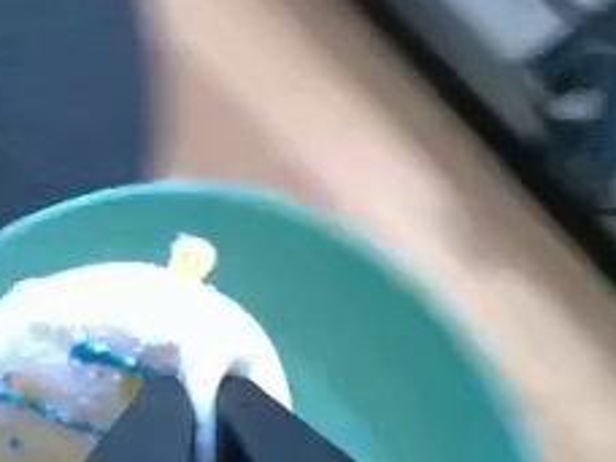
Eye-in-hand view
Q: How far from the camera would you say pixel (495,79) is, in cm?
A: 33.6 centimetres
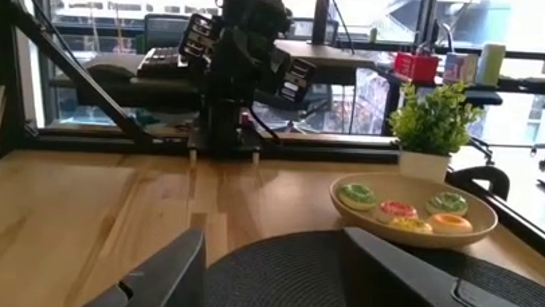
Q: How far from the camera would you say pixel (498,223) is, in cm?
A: 59.3 centimetres
